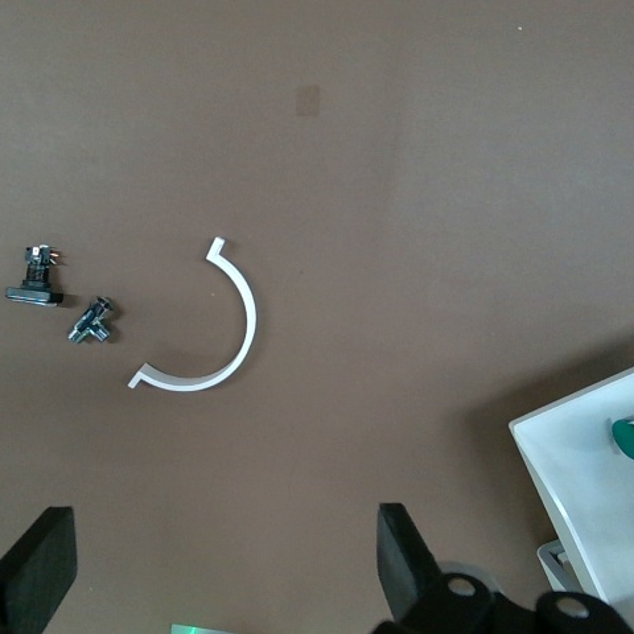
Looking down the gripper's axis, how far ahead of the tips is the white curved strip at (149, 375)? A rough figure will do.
About 41 centimetres.
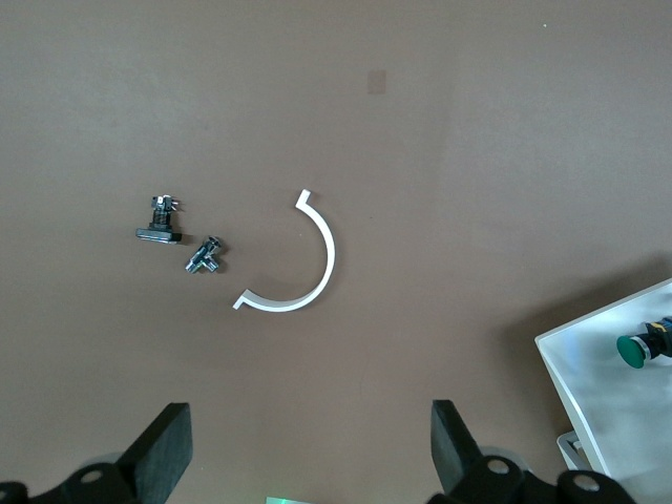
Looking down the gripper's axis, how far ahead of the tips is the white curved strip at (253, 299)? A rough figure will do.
About 41 centimetres.
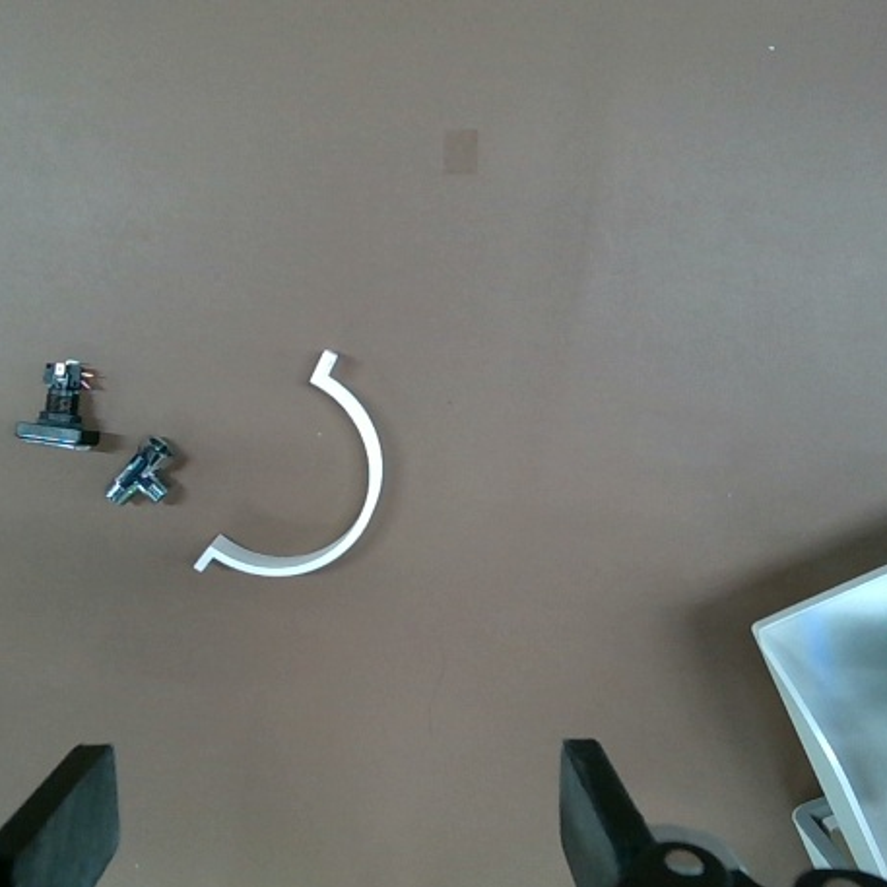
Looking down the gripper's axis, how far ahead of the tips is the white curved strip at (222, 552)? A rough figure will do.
About 41 centimetres.
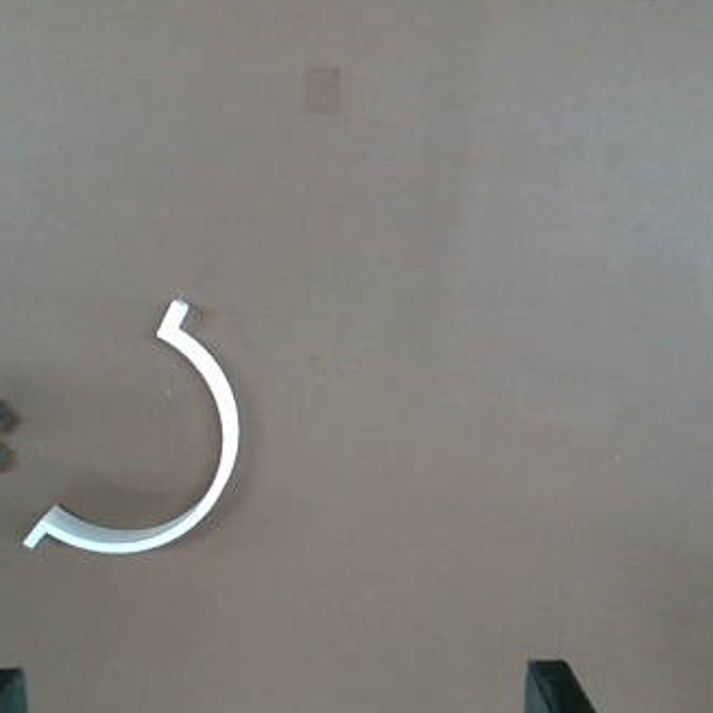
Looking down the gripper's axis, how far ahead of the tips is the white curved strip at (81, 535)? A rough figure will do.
About 40 centimetres.
